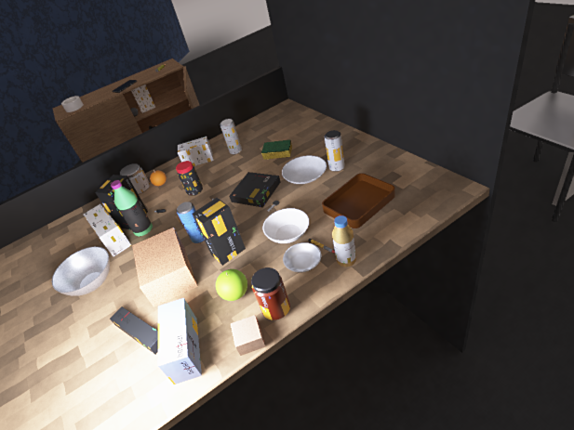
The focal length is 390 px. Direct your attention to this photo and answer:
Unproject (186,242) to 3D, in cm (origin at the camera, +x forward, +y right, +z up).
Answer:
(122.3, -31.9, -8.9)

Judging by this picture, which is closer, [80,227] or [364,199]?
[364,199]

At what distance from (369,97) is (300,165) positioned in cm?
33.1

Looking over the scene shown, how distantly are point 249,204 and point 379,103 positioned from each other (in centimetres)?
55.2

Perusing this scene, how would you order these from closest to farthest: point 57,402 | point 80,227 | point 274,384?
point 57,402 → point 80,227 → point 274,384

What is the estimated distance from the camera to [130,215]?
1233 millimetres

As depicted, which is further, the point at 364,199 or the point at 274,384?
the point at 274,384

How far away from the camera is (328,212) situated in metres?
1.178

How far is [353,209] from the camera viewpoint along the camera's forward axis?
1185 millimetres

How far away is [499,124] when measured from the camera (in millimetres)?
1017

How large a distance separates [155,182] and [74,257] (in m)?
0.413

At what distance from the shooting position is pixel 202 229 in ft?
3.477

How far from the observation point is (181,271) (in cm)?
102.3

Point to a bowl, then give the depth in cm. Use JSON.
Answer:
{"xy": [301, 257], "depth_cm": 108.0}

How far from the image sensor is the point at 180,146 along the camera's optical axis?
5.035 ft

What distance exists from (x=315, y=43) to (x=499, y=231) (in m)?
1.462

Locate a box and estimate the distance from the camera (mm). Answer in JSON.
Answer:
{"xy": [195, 151], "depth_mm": 1517}

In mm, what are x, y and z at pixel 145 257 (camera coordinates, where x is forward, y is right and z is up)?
(1074, -397, -120)

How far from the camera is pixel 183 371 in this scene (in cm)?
84.6
